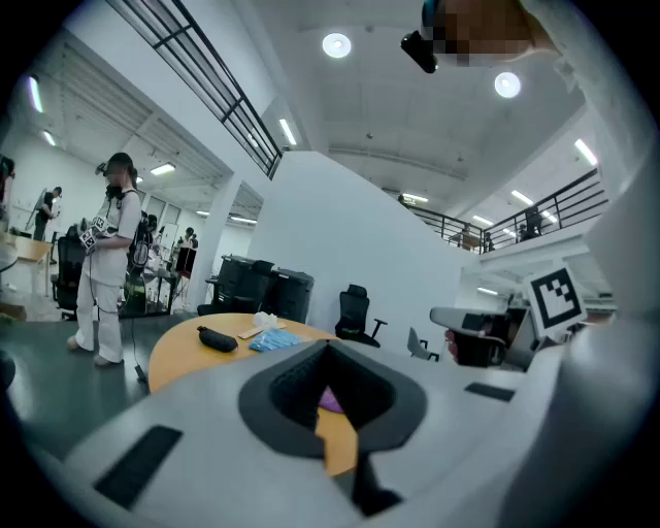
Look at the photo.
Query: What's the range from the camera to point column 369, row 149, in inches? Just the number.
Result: 190.8
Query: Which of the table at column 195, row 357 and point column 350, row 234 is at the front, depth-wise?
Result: table at column 195, row 357
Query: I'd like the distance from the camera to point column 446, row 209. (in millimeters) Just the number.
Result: 5708
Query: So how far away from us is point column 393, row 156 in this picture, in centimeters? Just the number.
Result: 472.8
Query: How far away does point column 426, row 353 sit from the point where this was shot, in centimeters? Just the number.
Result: 133.1
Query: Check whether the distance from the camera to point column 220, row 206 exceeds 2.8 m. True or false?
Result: False.
